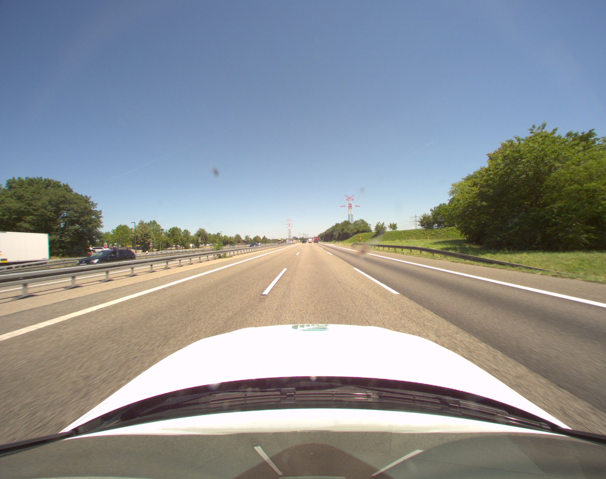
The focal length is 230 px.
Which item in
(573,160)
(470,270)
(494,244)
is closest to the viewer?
(470,270)

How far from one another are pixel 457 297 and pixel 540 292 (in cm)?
279

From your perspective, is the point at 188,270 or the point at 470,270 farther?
the point at 188,270

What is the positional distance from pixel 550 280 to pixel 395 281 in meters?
4.97

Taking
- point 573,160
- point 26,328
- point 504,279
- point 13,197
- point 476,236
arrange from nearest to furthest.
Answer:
point 26,328, point 504,279, point 573,160, point 476,236, point 13,197

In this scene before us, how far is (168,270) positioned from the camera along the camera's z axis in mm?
12404

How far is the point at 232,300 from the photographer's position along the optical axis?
19.0ft

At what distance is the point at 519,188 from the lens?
1842 centimetres

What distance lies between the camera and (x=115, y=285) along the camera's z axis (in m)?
8.20

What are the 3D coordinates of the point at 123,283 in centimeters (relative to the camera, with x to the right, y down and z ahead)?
(-700, 170, 861)

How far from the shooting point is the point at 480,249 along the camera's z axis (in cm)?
1828

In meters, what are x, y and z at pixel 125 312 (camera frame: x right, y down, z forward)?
(-4.01, 1.61, 5.00)

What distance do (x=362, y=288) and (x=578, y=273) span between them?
32.4 ft

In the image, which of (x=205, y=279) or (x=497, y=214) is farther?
(x=497, y=214)

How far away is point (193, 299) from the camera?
596cm

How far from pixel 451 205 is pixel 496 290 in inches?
697

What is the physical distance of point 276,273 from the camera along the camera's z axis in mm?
10310

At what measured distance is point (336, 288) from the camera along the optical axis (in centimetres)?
717

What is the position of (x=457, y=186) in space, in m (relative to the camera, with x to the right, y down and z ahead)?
(19.07, -6.50, 28.70)

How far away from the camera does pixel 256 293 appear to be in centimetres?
657

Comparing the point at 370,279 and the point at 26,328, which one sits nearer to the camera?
the point at 26,328

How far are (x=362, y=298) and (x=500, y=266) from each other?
29.9 ft

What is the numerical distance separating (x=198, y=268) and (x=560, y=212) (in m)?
23.5
